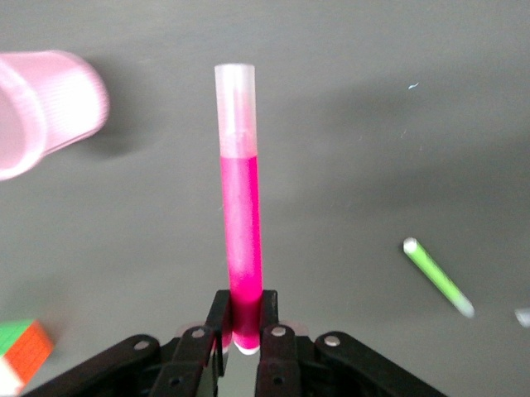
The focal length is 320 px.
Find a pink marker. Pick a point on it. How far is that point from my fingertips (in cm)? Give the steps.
Where the fingertips would meet: pixel (247, 323), depth ≈ 16.4 cm
Pink marker: pixel (240, 223), depth ≈ 13.2 cm
Forward = object depth - fingertip depth = 13.2 - 16.4 = -3.2 cm
Right of the fingertips ≈ -0.1 cm
Down from the fingertips ≈ -5.3 cm
Total distance = √(forward² + right² + down²) = √((-3.2)² + (-0.1)² + (-5.3)²) = 6.2 cm
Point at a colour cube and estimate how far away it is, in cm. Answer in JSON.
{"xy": [21, 351], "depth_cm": 41.8}
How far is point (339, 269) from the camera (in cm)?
38.2
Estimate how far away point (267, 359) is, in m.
0.097
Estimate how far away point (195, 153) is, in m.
0.327
